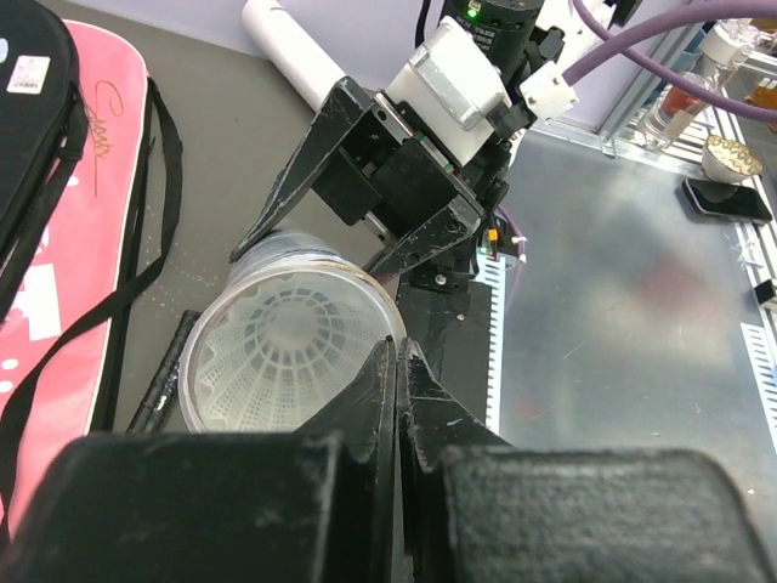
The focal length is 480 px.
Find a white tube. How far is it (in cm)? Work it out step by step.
Location: (282, 39)
Endpoints: (273, 64), (306, 33)
Apparent size = √((306 - 273)² + (64 - 33)²) = 45 px
Real size ≈ 6.4 cm
Depth = focal length · real size / apparent size = 480 · 6.4 / 45 = 68.3 cm
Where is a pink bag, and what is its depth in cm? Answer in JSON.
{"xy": [85, 264], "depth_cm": 47.3}
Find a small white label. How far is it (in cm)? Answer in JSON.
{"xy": [28, 78], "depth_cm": 56.2}
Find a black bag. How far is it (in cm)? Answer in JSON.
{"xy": [44, 126], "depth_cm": 53.2}
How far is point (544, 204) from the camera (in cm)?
67.5
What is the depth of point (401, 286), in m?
0.551
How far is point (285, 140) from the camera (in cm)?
63.5
